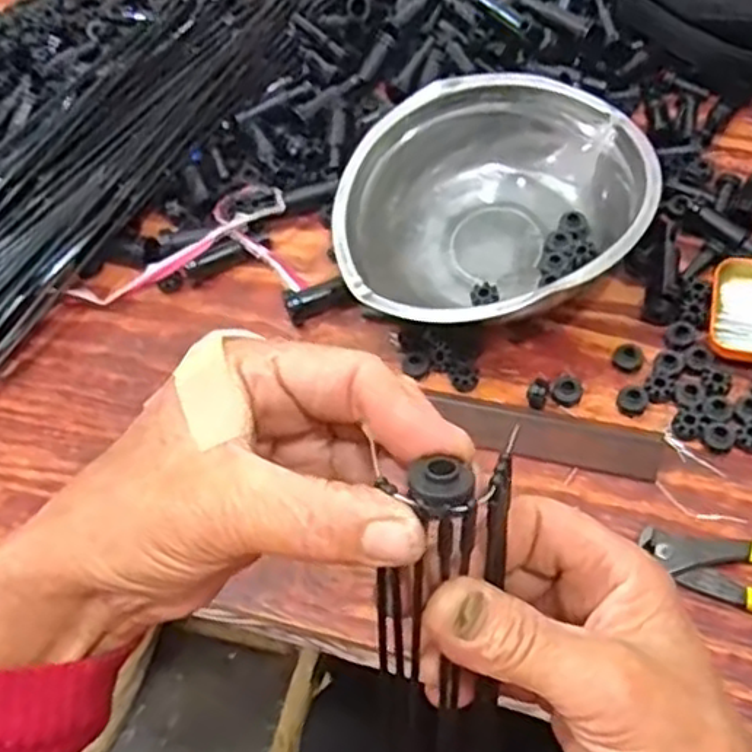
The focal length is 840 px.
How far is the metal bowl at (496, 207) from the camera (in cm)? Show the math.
Endpoints: (333, 200), (660, 200)
True size ≈ 22.1 cm
Size in pixels = 660 - 333 = 327 px
Depth = focal length · true size / size in pixels = 840 · 22.1 / 327 = 56.8 cm
